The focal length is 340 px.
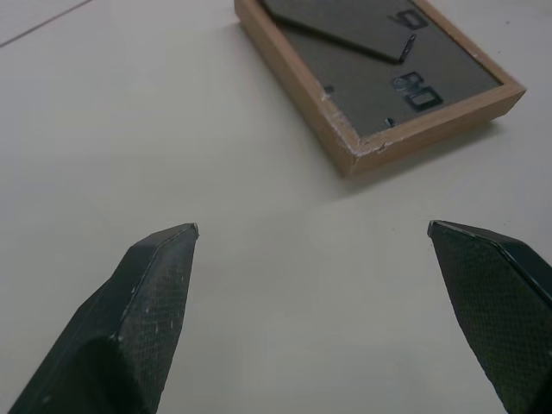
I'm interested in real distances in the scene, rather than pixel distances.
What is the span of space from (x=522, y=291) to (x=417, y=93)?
166mm

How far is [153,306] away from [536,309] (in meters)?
0.073

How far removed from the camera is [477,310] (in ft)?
0.263

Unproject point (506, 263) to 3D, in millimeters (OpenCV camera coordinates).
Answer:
(48, 11, 69)

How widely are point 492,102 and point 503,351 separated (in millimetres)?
178

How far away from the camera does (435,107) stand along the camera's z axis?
0.644 feet

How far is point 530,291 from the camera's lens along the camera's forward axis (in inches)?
2.47

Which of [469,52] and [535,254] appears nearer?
[535,254]

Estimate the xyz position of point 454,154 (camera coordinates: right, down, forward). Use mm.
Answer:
(110, -33, 207)

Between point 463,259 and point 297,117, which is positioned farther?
point 297,117

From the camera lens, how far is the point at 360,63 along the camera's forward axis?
21.6cm

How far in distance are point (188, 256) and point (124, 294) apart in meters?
0.034

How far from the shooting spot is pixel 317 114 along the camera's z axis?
19.2cm

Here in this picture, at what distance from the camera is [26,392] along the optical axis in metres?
0.051

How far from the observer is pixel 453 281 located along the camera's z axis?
0.091 m

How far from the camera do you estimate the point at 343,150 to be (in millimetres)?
181

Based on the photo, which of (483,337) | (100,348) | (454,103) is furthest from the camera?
(454,103)

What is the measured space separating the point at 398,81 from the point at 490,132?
2.73 inches

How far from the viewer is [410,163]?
0.663ft

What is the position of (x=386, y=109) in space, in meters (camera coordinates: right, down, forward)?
(0.064, -0.057, 0.193)

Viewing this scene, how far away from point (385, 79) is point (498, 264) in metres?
0.166

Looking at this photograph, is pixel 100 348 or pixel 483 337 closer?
pixel 100 348

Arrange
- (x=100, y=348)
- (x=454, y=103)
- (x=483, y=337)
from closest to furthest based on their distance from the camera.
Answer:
(x=100, y=348) → (x=483, y=337) → (x=454, y=103)
